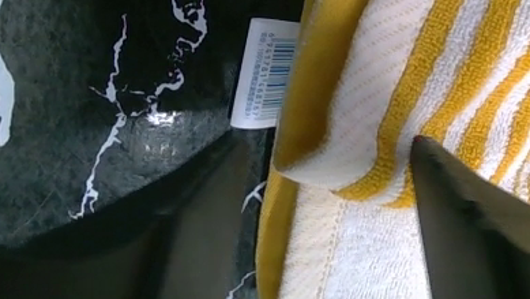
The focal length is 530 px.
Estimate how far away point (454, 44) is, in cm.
14.5
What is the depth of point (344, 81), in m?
0.14
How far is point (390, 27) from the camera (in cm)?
14.0
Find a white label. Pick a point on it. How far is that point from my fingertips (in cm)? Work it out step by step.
Where the fingertips would meet: at (329, 150), depth ≈ 14.9 cm
White label: at (263, 73), depth ≈ 16.2 cm
Forward = object depth − fingertip depth = 16.2 − 14.9 = 1.3 cm
Right of the fingertips ≈ -2.0 cm
Down from the fingertips ≈ -2.2 cm
Straight-line distance = √(forward² + right² + down²) = √(1.3² + (-2.0)² + (-2.2)²) = 3.2 cm
